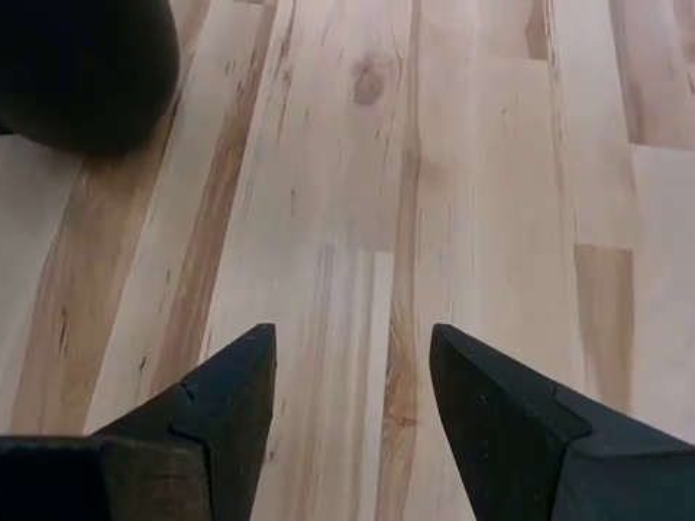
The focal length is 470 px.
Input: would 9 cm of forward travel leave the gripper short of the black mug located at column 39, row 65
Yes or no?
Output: yes
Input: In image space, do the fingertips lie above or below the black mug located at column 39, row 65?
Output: below
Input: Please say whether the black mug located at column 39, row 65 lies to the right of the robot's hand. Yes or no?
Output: no
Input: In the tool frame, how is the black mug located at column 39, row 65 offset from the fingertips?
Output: left 12.5 cm, up 6.7 cm and forward 11.1 cm
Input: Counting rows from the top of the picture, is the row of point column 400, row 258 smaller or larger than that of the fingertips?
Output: smaller
